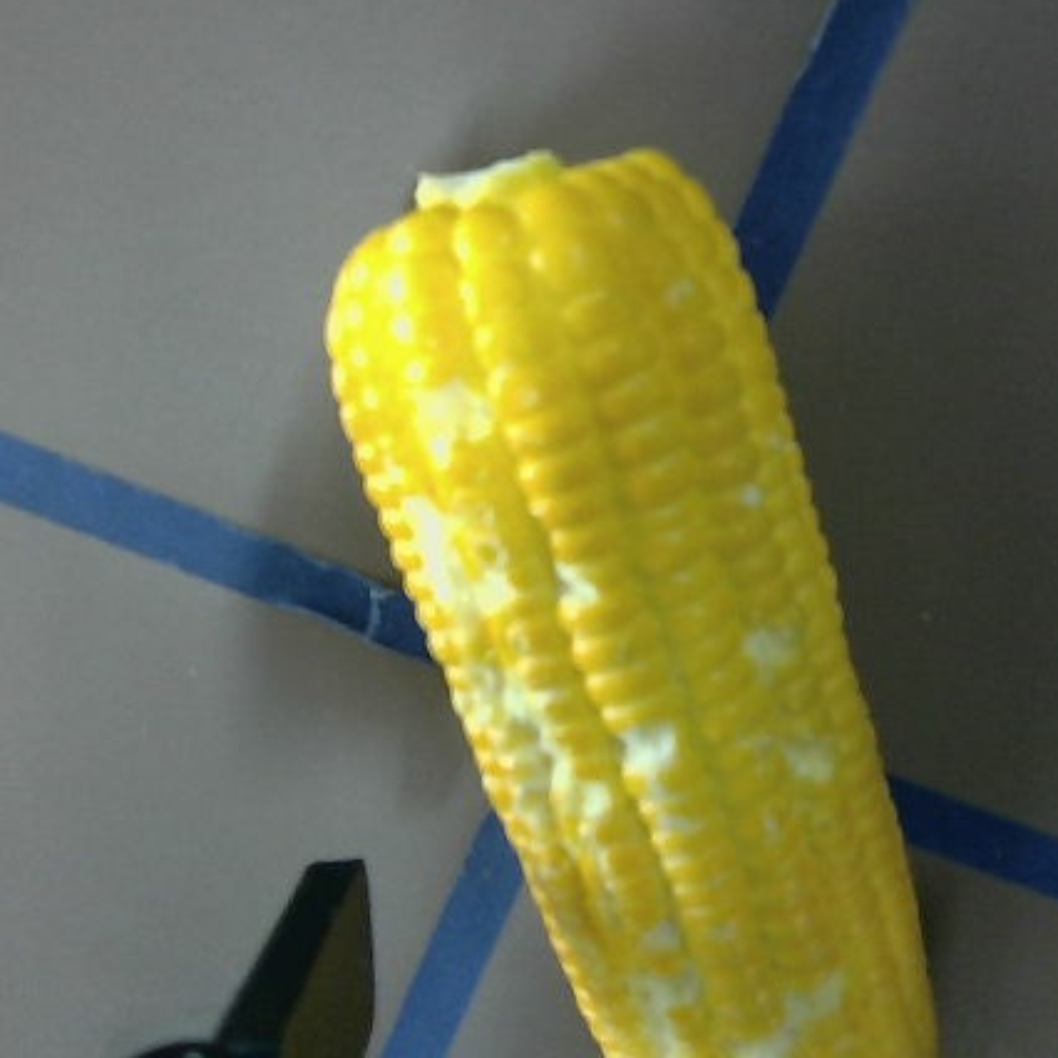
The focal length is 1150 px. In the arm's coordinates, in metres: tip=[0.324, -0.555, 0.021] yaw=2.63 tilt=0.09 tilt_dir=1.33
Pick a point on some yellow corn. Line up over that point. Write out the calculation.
Yellow corn: pixel (562, 406)
Spot straight below the gripper: (712, 879)
Gap right in the picture ≈ -0.017 m
Gap up in the picture ≈ 0.072 m
Picture right, in the arm's axes = (cos(yaw), sin(yaw)) = (cos(2.63), sin(2.63)) = (-0.872, 0.490)
Picture up, in the arm's axes = (-sin(yaw), cos(yaw)) = (-0.490, -0.872)
Move = gap right × picture right + gap up × picture up = -0.017 × (-0.872, 0.490) + 0.072 × (-0.490, -0.872) = (-0.020, -0.071) m
New position = tip + move = (0.324, -0.555) + (-0.020, -0.071) = (0.304, -0.626) m
Length of the move = √((-0.020)² + (-0.071)²) = 0.074 m
Lined up to begin with (within 0.02 m)? 0.074 ≥ 0.02, so no
